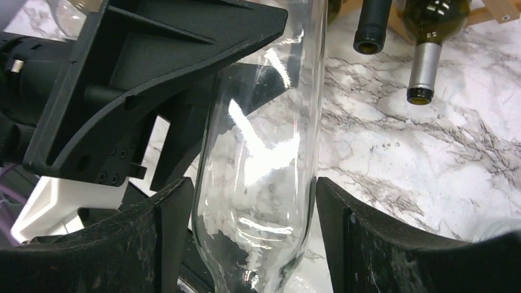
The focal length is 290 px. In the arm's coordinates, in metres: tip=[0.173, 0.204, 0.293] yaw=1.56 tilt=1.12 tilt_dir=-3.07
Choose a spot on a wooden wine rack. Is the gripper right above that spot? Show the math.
Wooden wine rack: at (504, 7)
Where the gripper would land: (255, 183)
Gap right in the image ≈ 0.252 m
Gap up in the image ≈ 0.210 m
Image right, in the arm's axes = (cos(yaw), sin(yaw)) = (cos(1.56), sin(1.56)) = (0.011, 1.000)
Image up, in the arm's axes = (-sin(yaw), cos(yaw)) = (-1.000, 0.011)
Move = gap right * image right + gap up * image up = 0.252 * (0.011, 1.000) + 0.210 * (-1.000, 0.011) = (-0.207, 0.254) m
Goal = tip + move = (0.173, 0.204) + (-0.207, 0.254) = (-0.034, 0.458) m
Distance to move = sqrt((-0.207)^2 + 0.254^2) = 0.328 m
Lined up (within 0.02 m)? 0.328 >= 0.02, so no
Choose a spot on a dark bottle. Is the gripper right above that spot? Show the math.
Dark bottle: at (368, 40)
Where the gripper would land: (255, 183)
Gap right in the image ≈ 0.088 m
Gap up in the image ≈ 0.147 m
Image right, in the arm's axes = (cos(yaw), sin(yaw)) = (cos(1.56), sin(1.56)) = (0.011, 1.000)
Image up, in the arm's axes = (-sin(yaw), cos(yaw)) = (-1.000, 0.011)
Move = gap right * image right + gap up * image up = 0.088 * (0.011, 1.000) + 0.147 * (-1.000, 0.011) = (-0.146, 0.090) m
Goal = tip + move = (0.173, 0.204) + (-0.146, 0.090) = (0.027, 0.294) m
Distance to move = sqrt((-0.146)^2 + 0.090^2) = 0.172 m
Lined up (within 0.02 m)? 0.172 >= 0.02, so no
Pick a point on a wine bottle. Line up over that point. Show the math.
Wine bottle: at (436, 10)
Where the gripper would land: (255, 183)
Gap right in the image ≈ 0.181 m
Gap up in the image ≈ 0.214 m
Image right, in the arm's axes = (cos(yaw), sin(yaw)) = (cos(1.56), sin(1.56)) = (0.011, 1.000)
Image up, in the arm's axes = (-sin(yaw), cos(yaw)) = (-1.000, 0.011)
Move = gap right * image right + gap up * image up = 0.181 * (0.011, 1.000) + 0.214 * (-1.000, 0.011) = (-0.212, 0.183) m
Goal = tip + move = (0.173, 0.204) + (-0.212, 0.183) = (-0.039, 0.387) m
Distance to move = sqrt((-0.212)^2 + 0.183^2) = 0.280 m
Lined up to begin with (within 0.02 m)? 0.280 >= 0.02, so no
